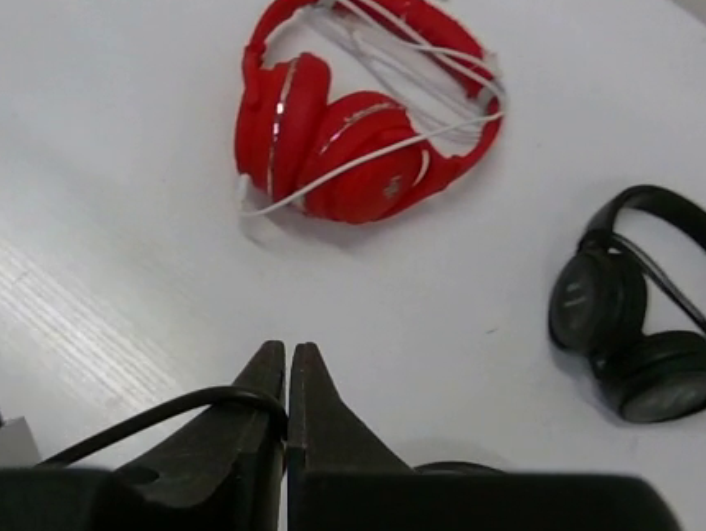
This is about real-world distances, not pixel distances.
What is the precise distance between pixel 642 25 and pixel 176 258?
1.411 feet

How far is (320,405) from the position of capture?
0.333 feet

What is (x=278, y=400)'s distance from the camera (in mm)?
103

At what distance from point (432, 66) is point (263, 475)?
454 millimetres

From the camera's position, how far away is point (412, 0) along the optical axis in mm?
471

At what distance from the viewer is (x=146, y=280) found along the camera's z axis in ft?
1.285

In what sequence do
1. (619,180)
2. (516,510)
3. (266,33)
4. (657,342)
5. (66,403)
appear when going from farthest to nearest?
1. (619,180)
2. (266,33)
3. (657,342)
4. (66,403)
5. (516,510)

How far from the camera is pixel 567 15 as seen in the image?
53.6 centimetres

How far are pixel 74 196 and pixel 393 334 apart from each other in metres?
0.221

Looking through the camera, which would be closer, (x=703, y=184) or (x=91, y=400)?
(x=91, y=400)

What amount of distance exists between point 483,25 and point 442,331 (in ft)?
0.826

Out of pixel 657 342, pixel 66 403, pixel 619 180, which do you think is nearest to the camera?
pixel 66 403

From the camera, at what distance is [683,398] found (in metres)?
0.398

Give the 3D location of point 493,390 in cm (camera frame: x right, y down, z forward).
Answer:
(9.0, 8.0, 41.8)

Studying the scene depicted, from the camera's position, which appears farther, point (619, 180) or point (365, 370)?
point (619, 180)

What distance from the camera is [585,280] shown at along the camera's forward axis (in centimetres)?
40.9

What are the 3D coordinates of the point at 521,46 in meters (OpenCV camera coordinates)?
(0.132, -0.171, 0.515)

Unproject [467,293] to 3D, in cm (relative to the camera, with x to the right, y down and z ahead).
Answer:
(7.6, 1.9, 43.6)

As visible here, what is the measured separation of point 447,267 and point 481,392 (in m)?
0.085

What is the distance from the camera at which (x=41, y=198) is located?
1.290 ft

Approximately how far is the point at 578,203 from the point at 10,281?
388 mm

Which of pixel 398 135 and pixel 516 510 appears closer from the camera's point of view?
pixel 516 510

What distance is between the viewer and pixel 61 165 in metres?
0.403
